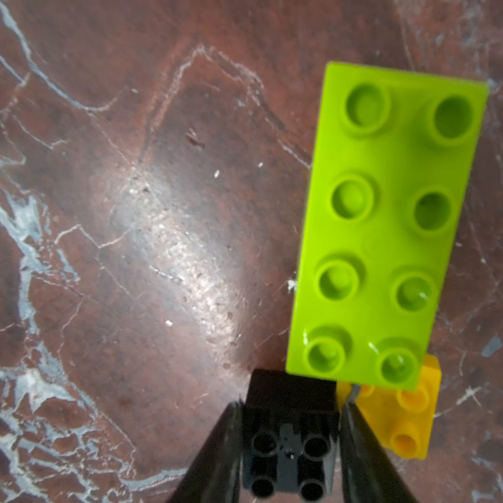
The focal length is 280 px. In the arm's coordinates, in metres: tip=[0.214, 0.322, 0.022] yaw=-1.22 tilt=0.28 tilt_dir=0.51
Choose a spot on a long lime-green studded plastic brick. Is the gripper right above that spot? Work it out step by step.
Long lime-green studded plastic brick: at (397, 121)
Going straight down, the gripper lands at: (292, 413)
Offset right in the image ≈ 0.020 m
Offset up in the image ≈ 0.081 m
Image right, in the arm's axes = (cos(yaw), sin(yaw)) = (cos(-1.22), sin(-1.22)) = (0.344, -0.939)
Image up, in the arm's axes = (-sin(yaw), cos(yaw)) = (0.939, 0.344)
Move = offset right × image right + offset up × image up = 0.020 × (0.344, -0.939) + 0.081 × (0.939, 0.344) = (0.083, 0.009) m
New position = tip + move = (0.214, 0.322) + (0.083, 0.009) = (0.297, 0.331) m
Distance to move = √(0.083² + 0.009²) = 0.083 m
Lined up (within 0.02 m)? 0.083 ≥ 0.02, so no
